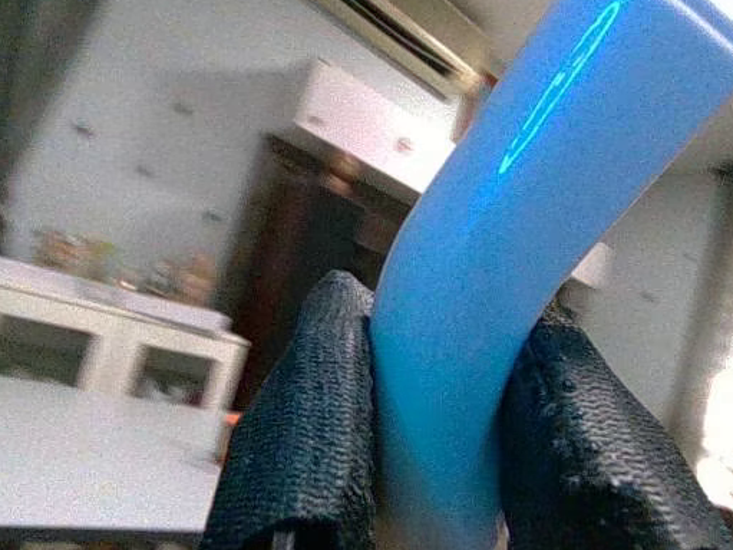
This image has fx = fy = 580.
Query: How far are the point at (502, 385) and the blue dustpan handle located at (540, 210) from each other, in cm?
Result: 2.2 cm
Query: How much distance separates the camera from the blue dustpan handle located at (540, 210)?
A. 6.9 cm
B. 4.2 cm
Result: A
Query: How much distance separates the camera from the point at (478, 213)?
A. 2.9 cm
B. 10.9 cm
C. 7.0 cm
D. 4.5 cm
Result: C
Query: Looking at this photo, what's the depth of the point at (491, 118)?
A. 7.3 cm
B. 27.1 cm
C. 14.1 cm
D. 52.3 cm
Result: A
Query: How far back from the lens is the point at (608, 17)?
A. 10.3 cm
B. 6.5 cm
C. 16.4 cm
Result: B
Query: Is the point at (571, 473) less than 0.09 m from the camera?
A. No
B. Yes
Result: B
